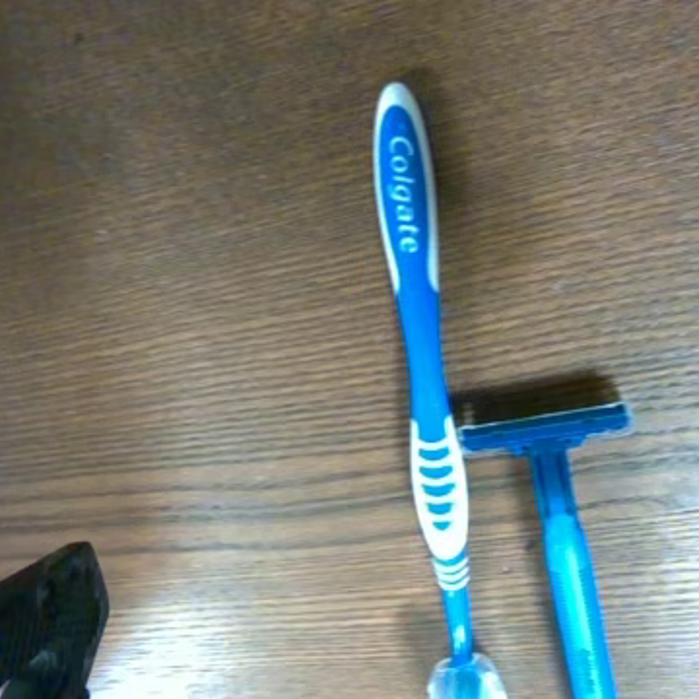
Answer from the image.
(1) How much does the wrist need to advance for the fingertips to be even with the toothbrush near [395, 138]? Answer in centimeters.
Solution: 7.8
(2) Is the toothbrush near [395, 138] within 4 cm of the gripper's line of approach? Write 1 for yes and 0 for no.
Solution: 0
